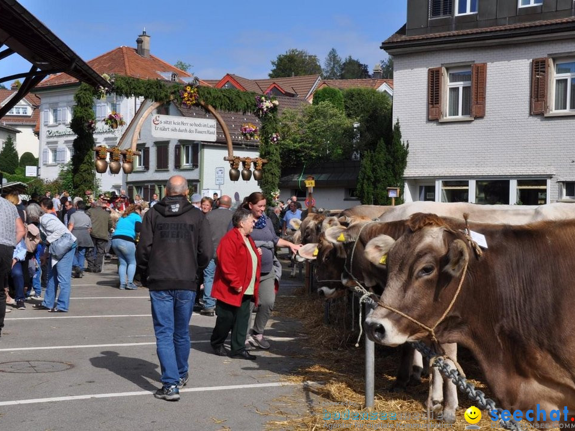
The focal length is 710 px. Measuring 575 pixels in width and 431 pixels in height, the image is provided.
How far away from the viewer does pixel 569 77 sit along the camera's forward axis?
24393 millimetres

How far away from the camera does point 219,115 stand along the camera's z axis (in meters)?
19.8

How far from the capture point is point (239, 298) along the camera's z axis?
8853mm

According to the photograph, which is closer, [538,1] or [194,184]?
[538,1]

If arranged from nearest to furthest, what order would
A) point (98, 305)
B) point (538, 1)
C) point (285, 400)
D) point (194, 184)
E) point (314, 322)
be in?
point (285, 400) → point (314, 322) → point (98, 305) → point (538, 1) → point (194, 184)

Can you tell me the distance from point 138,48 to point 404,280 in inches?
2648

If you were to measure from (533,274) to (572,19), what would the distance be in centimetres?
2219

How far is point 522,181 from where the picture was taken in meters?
25.3

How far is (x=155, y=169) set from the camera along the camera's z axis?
54.1 meters

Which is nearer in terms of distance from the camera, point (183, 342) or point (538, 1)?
point (183, 342)

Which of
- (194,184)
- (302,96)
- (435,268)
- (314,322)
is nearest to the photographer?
(435,268)

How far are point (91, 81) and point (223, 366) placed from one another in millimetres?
11513

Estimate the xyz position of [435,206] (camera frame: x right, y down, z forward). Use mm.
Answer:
(1740, -110, 8380)

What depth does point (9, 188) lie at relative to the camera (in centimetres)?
1272

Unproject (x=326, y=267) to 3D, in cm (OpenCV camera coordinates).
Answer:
(47, 63, 858)

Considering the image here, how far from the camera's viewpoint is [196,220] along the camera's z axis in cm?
726

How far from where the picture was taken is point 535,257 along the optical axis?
170 inches

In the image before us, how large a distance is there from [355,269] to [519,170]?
62.6 feet

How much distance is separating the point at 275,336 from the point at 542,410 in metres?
6.84

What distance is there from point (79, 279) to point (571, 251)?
16013mm

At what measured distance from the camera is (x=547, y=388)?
13.6 ft

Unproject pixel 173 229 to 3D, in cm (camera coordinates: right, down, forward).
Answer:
(-115, 14, 712)

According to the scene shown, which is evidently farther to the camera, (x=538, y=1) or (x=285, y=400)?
(x=538, y=1)
